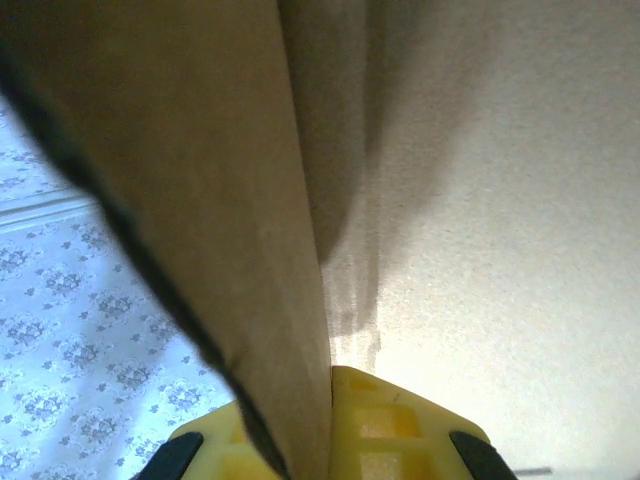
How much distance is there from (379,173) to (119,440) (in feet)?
2.266

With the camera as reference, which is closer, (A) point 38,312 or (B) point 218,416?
(B) point 218,416

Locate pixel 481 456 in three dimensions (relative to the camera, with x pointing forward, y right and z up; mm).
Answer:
(57, 23, -32)

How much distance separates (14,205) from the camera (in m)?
0.588

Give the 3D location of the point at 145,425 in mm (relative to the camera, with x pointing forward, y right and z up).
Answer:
(604, -275, -289)

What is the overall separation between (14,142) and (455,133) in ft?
1.752

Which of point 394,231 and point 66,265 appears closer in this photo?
point 394,231

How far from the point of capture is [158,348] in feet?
2.056

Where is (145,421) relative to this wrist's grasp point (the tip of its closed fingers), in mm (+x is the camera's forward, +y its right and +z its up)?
(512, -276, -248)

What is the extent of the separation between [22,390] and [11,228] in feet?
0.813

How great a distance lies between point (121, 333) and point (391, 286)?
64.2 cm

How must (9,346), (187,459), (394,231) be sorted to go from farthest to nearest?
1. (9,346)
2. (394,231)
3. (187,459)

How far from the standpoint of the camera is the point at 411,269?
0.087 m

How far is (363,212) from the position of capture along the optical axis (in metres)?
0.076

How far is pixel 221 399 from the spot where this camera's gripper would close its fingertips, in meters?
0.607

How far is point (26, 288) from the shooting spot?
1.968ft

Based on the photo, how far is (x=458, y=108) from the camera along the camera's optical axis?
6.5 centimetres

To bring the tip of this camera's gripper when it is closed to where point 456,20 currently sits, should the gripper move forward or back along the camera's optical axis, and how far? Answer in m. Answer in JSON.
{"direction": "back", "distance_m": 0.036}

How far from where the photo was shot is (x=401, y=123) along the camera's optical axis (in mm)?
66

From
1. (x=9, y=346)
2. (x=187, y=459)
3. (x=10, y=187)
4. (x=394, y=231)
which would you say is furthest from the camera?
(x=9, y=346)

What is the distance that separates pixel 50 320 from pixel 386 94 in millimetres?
705

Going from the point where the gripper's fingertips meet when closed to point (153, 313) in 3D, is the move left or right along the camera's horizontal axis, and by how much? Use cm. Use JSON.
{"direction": "left", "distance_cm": 27.5}

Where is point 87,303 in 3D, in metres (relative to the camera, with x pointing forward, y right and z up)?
(0.615, -0.371, -0.100)

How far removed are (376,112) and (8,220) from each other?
723 mm

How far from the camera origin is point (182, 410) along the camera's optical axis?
620mm

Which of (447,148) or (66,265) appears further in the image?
(66,265)

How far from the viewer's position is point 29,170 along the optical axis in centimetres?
50.7
